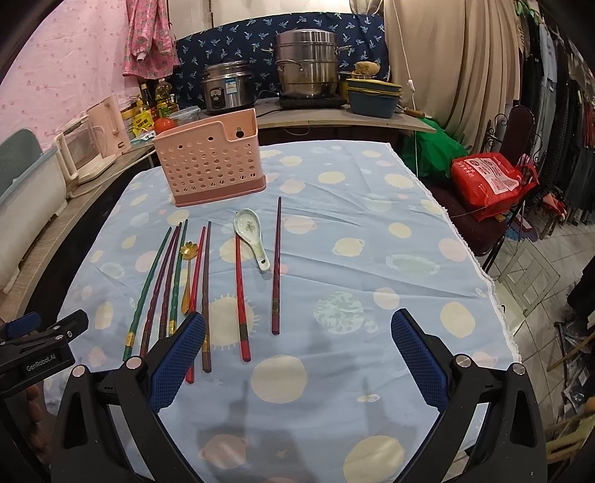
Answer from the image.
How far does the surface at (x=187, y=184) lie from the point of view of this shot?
around 14.8 inches
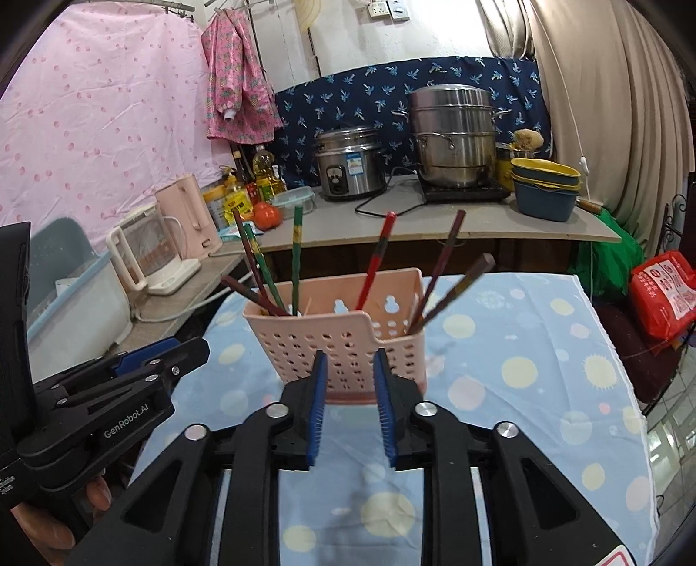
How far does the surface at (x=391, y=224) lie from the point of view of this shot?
around 9.1 inches
